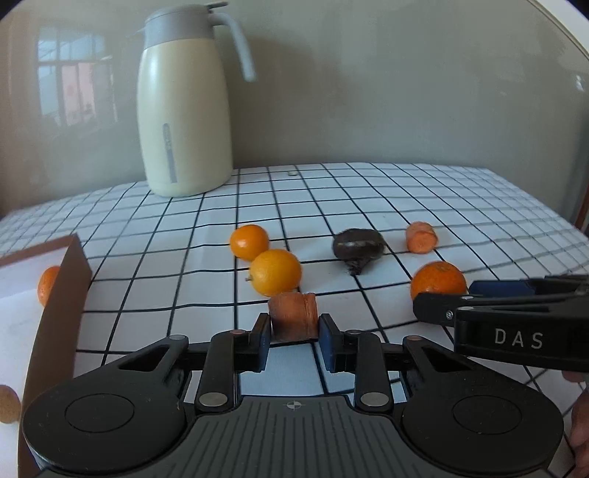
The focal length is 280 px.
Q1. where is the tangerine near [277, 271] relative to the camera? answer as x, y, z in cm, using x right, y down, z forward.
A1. (-1.2, 1.2, 18.4)

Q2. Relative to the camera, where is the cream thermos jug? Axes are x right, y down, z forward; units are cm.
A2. (-13.6, -18.0, 28.4)

